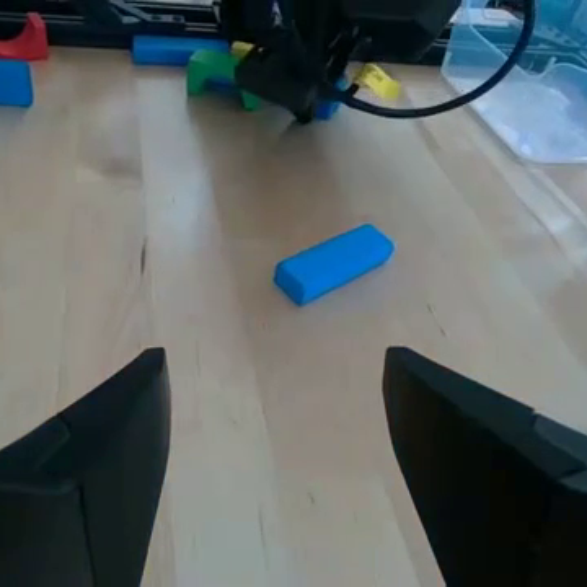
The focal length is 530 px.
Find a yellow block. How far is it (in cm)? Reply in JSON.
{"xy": [375, 80], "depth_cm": 50.6}
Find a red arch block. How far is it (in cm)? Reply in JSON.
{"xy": [26, 48], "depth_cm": 45.6}
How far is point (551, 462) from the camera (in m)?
0.064
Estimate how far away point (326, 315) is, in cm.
29.8
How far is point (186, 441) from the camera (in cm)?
23.6
